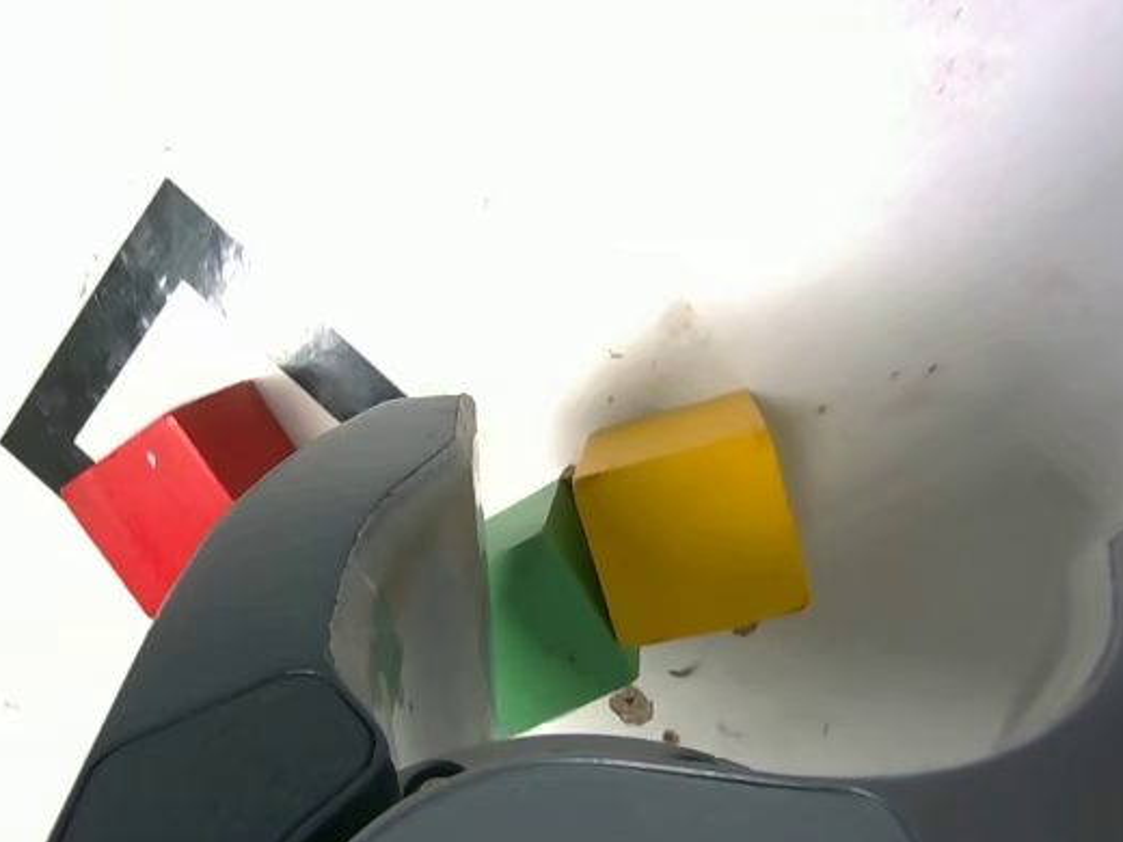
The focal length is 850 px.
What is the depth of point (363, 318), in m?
0.214
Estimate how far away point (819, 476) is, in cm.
20.2
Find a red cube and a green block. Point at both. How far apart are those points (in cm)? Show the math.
Red cube: at (154, 497), depth ≈ 19.6 cm
Green block: at (556, 653), depth ≈ 18.5 cm
Difference across the image ≈ 9.8 cm
Depth difference = 19.6 - 18.5 = 1.1 cm
Distance = √(difference across the image² + depth difference²) = √(9.8² + 1.1²) = 9.9 cm
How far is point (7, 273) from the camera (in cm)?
23.1
